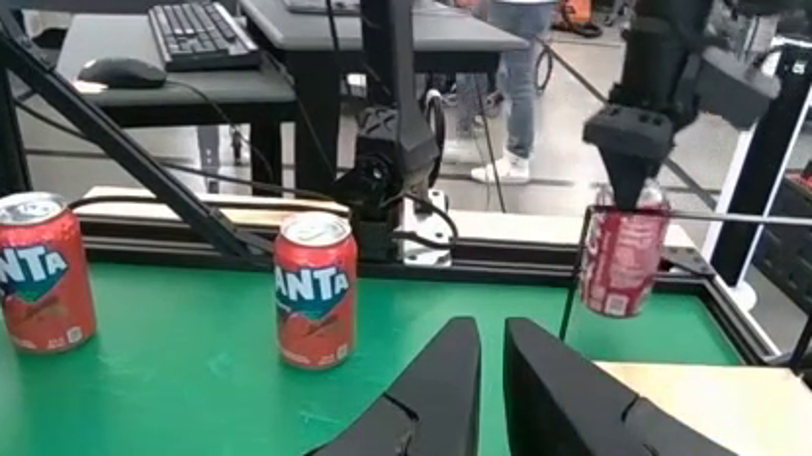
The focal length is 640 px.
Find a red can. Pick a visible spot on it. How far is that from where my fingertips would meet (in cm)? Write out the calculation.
Where the fingertips would meet: pixel (490, 344), depth ≈ 10.9 cm
Red can: pixel (36, 249), depth ≈ 47.4 cm
Ahead = object depth − fingertip depth = 47.4 − 10.9 = 36.5 cm
Right of the fingertips ≈ -30.5 cm
Down from the fingertips ≈ -0.8 cm
Distance = √(ahead² + right² + down²) = √(36.5² + (-30.5)² + (-0.8)²) = 47.6 cm
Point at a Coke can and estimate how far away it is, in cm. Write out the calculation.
Location: (623, 253)
Opposite edges: (588, 239), (660, 255)
Size in pixels = √((660 − 588)² + (255 − 239)²) = 74 px
Physical size ≈ 6.6 cm
Depth = focal length × physical size / size in pixels = 640 × 6.6 / 74 = 57.1 cm
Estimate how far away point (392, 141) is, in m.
0.610
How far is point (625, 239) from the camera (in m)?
0.554
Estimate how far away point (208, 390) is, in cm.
50.5
